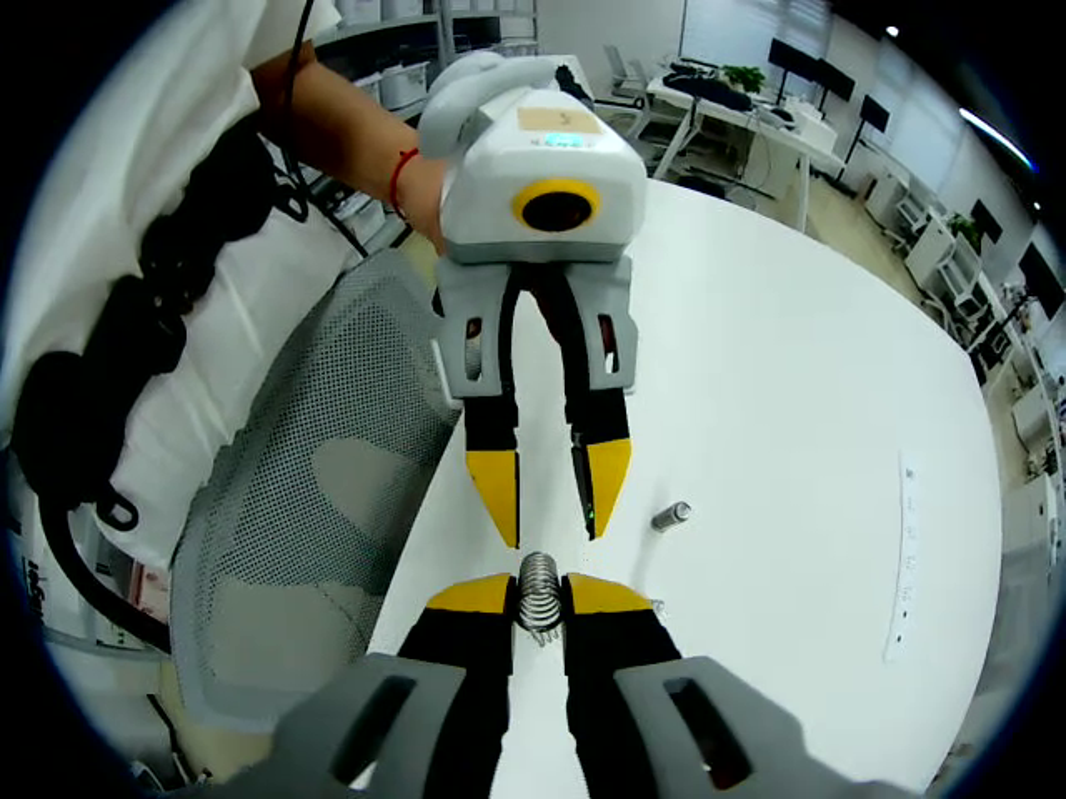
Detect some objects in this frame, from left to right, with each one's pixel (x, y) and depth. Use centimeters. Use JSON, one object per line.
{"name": "gray mesh chair", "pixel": [285, 561], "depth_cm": 22.5}
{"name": "small metal cylinder", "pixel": [680, 511], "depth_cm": 23.4}

